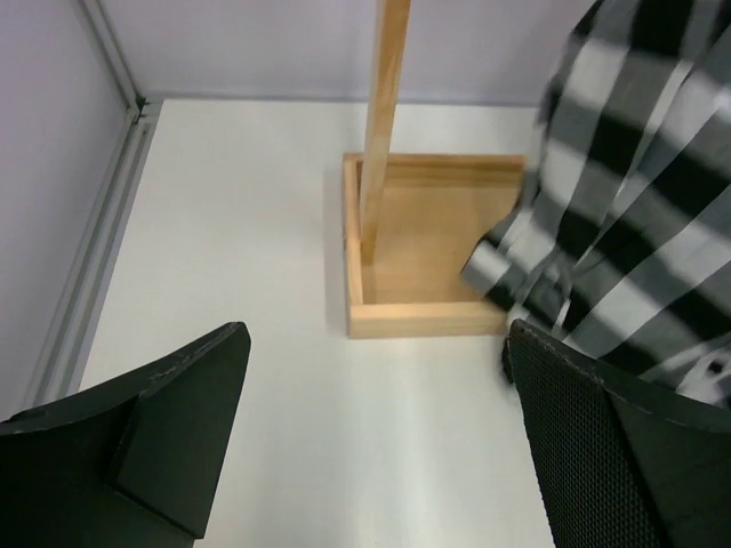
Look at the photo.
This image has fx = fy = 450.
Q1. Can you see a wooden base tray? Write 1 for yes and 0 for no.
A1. 1

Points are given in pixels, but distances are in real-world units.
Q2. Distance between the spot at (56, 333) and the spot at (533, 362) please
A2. 544mm

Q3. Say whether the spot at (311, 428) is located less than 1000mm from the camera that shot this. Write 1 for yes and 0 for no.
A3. 1

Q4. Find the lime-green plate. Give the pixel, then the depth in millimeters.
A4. Not in this picture

